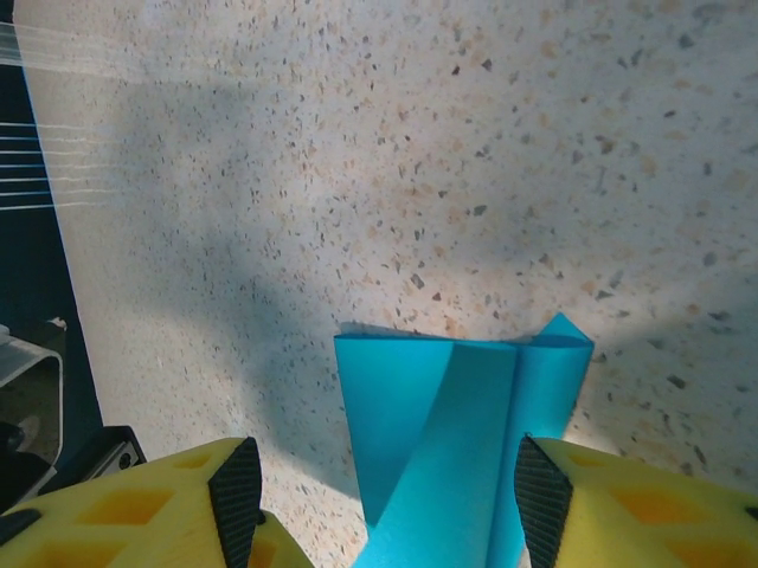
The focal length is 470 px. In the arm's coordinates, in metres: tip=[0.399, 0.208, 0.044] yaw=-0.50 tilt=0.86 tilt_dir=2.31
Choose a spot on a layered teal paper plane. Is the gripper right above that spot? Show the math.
Layered teal paper plane: at (441, 408)
Where the gripper would land: (485, 408)
Offset right in the image ≈ -0.013 m
Offset up in the image ≈ -0.005 m
Image right, in the arm's axes = (cos(yaw), sin(yaw)) = (cos(-0.50), sin(-0.50)) = (0.878, -0.479)
Image up, in the arm's axes = (-sin(yaw), cos(yaw)) = (0.479, 0.878)
Move = offset right × image right + offset up × image up = -0.013 × (0.878, -0.479) + (-0.005) × (0.479, 0.878) = (-0.014, 0.002) m
Goal = tip + move = (0.399, 0.208) + (-0.014, 0.002) = (0.385, 0.210) m
Length of the move = √((-0.014)² + 0.002²) = 0.014 m
Lined up (within 0.02 m)? 0.014 < 0.02, so yes
